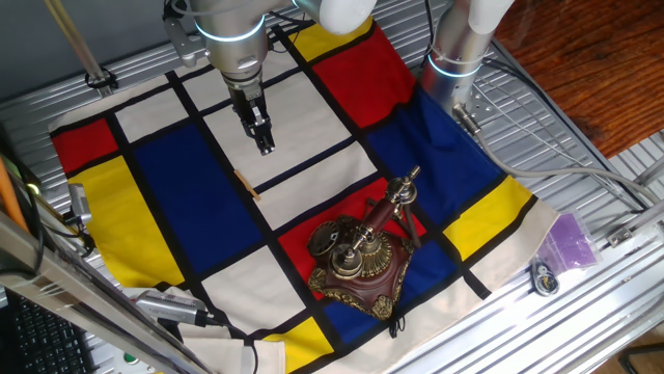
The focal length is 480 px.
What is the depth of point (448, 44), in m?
1.016
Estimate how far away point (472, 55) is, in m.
1.026
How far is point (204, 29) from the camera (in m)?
0.673
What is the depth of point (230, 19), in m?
0.646
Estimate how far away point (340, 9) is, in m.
0.616
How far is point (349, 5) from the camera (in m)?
0.618
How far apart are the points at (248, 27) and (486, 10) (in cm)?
48.0
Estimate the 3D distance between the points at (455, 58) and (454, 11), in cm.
11.0
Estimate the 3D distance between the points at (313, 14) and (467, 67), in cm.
52.9
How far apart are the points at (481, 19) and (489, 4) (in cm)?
3.9
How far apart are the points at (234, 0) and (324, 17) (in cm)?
11.8
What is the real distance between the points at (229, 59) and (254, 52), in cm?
3.9
